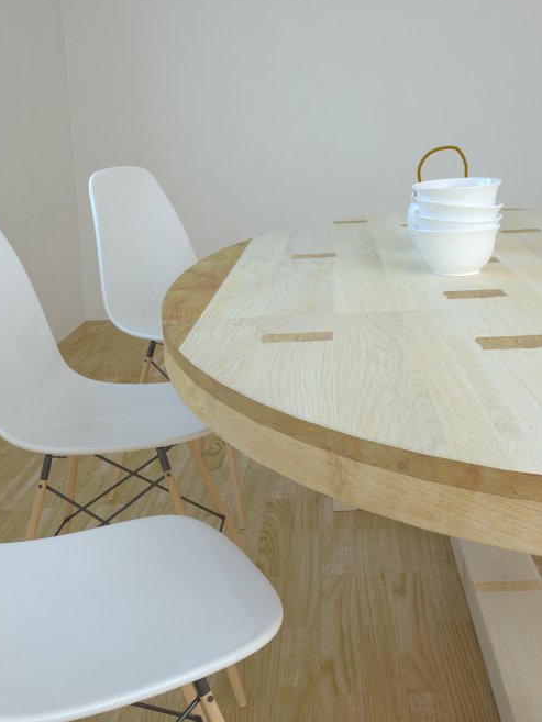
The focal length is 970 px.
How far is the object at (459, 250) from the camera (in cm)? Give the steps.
Edge pixels: (410, 233), (498, 230)
True size ≈ 15.2 cm
Size in the image = sqrt((498 - 410)^2 + (233 - 230)^2) = 88 px
Distance = focal length * true size / size in the image = 970 * 15.2 / 88 = 167.5 cm
